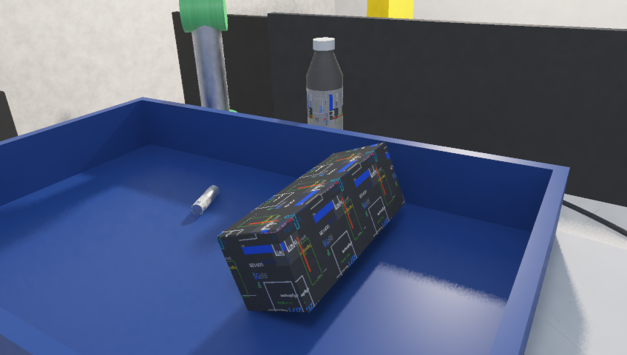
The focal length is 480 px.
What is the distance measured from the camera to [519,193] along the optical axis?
48.3 cm

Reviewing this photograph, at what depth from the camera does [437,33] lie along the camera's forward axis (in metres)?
0.776

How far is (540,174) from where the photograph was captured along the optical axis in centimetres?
46.5

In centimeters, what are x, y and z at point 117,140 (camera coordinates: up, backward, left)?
(5.4, -70.8, 29.0)

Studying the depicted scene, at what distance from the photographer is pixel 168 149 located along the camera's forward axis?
73.6cm

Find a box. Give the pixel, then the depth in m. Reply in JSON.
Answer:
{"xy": [312, 230], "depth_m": 0.375}

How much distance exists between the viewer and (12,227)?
53.3 cm

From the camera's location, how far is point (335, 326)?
376 mm

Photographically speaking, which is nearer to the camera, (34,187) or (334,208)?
(334,208)

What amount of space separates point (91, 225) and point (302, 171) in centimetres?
25.6

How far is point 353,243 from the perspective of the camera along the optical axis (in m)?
0.417

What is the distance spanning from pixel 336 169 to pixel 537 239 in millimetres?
184

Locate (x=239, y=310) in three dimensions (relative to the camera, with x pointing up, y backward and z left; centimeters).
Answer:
(-11.0, -39.7, 6.1)

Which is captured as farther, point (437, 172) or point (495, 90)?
point (495, 90)

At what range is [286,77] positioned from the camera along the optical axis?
0.989 metres

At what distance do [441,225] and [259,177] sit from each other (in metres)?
0.248

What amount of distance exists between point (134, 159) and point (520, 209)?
0.525 metres

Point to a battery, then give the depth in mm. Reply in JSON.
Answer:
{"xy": [205, 200], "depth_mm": 552}

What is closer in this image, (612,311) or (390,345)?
(390,345)

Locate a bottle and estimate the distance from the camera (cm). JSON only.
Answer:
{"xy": [324, 86], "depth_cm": 66.4}
